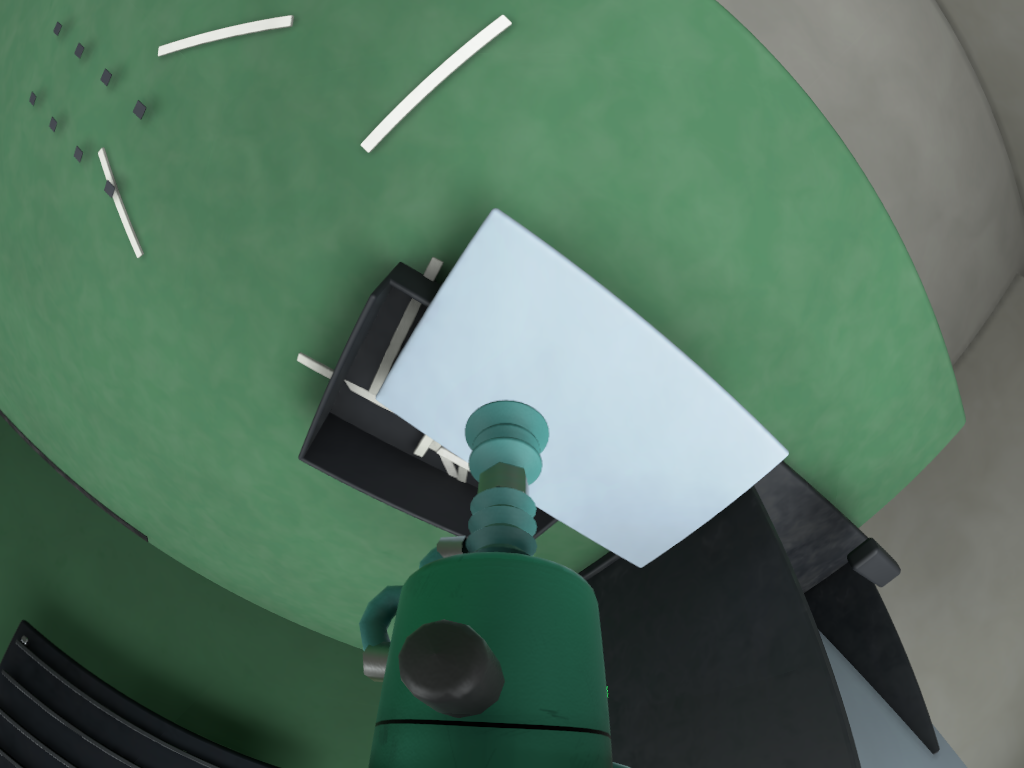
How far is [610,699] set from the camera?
0.45 m

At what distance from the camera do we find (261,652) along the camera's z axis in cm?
100.3

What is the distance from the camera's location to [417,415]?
1.319 feet

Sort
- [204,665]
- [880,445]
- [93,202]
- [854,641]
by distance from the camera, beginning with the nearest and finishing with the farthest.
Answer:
[93,202], [880,445], [854,641], [204,665]

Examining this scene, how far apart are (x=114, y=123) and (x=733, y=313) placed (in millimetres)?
758

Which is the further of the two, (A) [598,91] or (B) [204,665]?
(B) [204,665]

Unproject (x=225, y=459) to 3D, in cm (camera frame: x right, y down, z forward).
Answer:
(-44.7, 11.8, 54.7)

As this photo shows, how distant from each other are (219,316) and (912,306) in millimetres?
884

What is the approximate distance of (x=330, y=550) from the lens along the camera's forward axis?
657 millimetres

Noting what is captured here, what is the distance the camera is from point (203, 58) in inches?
9.94

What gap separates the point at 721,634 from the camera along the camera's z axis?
380 millimetres

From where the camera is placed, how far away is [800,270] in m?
0.37

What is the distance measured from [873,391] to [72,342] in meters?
1.27

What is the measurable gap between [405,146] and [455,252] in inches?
4.36

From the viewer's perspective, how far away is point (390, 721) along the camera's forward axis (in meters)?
0.05

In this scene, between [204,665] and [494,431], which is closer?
[494,431]

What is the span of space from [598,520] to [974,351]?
231.2 centimetres

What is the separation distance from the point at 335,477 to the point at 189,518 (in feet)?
1.80

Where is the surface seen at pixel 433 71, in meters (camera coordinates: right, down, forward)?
(-0.066, -0.263, 0.283)

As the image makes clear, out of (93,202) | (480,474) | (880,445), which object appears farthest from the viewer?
(880,445)

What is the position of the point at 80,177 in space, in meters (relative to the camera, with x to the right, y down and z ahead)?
(-0.571, -0.273, 0.296)

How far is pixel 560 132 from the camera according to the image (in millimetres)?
316

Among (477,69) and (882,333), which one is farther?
(882,333)
